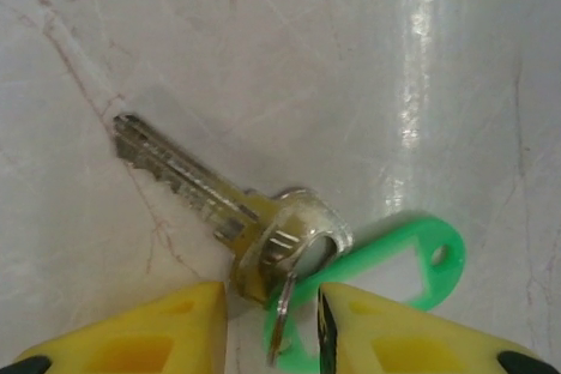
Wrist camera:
Between saying the bright green tag at (405, 263) is on the photo's right and saying it is on the photo's left, which is the mistake, the second or the first?
A: the first
B: the second

B

If you scanned the image starting at its left edge, which would you reach last, the bright green tag at (405, 263) or the silver key at (193, 180)?
A: the bright green tag
B: the silver key

A

Would nudging the camera rightward bring the silver key at (193, 180) closer to the middle of the view?
A: yes
B: no

B

